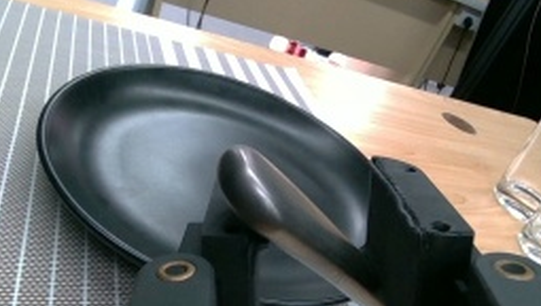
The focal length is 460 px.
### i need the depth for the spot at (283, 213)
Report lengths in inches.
3.2 inches

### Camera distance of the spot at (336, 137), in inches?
13.5 inches

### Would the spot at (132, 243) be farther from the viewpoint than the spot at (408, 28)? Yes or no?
no

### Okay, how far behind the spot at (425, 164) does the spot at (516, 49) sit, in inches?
43.5 inches

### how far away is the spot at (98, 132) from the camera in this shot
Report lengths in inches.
10.3 inches

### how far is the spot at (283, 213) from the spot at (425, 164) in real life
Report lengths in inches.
15.0 inches

